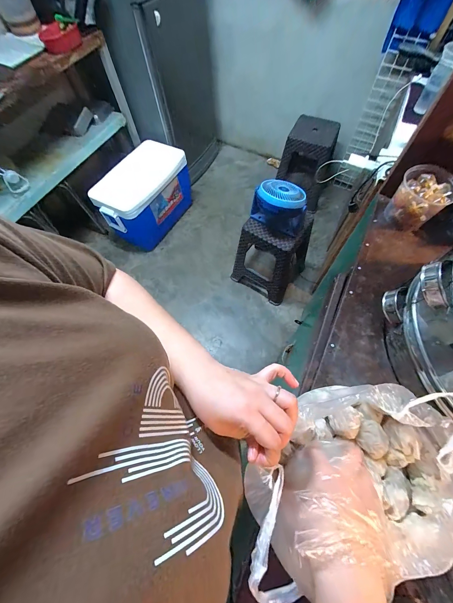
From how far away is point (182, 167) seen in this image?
1.670 metres

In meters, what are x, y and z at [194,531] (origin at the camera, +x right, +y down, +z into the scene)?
(-0.021, 0.156, 0.174)

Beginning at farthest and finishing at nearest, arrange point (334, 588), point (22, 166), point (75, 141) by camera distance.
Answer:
point (75, 141) → point (22, 166) → point (334, 588)

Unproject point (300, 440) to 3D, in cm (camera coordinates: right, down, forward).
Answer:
(9.8, 18.4, 33.7)

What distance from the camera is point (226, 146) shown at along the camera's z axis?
216.2 cm

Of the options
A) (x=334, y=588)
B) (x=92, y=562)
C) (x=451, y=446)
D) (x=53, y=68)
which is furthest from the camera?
(x=53, y=68)

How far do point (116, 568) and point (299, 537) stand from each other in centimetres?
15.8

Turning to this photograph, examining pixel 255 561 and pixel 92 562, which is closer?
pixel 92 562

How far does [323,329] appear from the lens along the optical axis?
54.6cm

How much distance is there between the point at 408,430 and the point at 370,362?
0.492ft

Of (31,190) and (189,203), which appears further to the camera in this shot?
(189,203)

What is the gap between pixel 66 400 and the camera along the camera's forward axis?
0.162m

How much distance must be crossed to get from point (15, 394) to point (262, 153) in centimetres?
250.2

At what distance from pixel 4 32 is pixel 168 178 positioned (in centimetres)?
104.8

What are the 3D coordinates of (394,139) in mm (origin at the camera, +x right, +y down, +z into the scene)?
(647, -627, 945)

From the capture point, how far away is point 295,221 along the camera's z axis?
1130mm

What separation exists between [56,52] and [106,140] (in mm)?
427

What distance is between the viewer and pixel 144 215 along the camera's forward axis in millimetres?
1649

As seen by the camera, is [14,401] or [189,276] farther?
[189,276]

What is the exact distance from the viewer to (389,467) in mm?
366

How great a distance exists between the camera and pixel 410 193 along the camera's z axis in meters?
0.558

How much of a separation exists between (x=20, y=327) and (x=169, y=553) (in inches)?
6.62

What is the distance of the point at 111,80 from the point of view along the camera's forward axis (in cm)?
165.3
